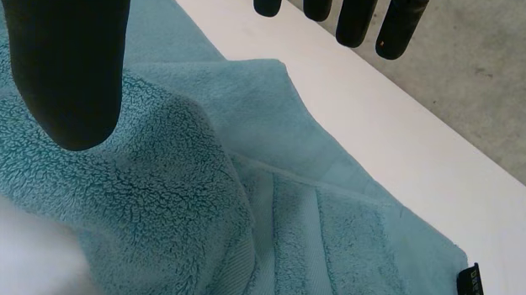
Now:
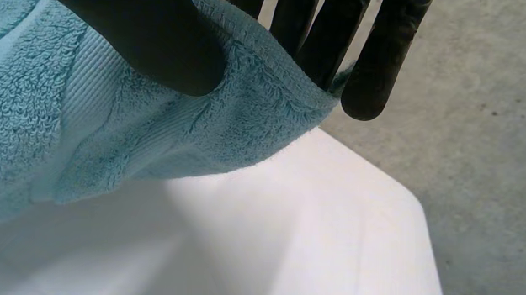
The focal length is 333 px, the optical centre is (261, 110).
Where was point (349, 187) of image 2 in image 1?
[474, 183]
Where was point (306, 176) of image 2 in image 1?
[432, 167]
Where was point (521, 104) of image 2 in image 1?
out of view
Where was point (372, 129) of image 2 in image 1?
[498, 120]
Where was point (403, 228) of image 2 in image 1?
out of view
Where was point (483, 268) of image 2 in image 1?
out of view
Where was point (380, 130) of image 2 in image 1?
[509, 122]
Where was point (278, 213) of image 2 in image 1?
[414, 206]
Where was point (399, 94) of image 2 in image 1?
out of view
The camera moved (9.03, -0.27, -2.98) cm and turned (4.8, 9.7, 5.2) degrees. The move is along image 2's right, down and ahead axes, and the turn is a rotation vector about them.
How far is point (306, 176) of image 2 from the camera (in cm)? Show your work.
Match in image 1: (432, 167)
Lens distortion: small
Without the rotation = (432, 167) rotated by (-4.8, -9.7, -5.2) degrees = (373, 179)
Parallax in x = 373 - 306 = 67 px
Pixels from centre = 373 - 261 = 112 px
Depth = (focal length * move right - pixels from centre * move ahead) / parallax = (333 * 9.03 - 112 * (-2.98)) / 67 = (3006.99 - (-333.76)) / 67 = 3340.75 / 67 = 49.9 cm
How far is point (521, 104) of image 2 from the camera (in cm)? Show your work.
Match in image 1: out of view, so can't triangulate
Depth ≈ 56.5 cm
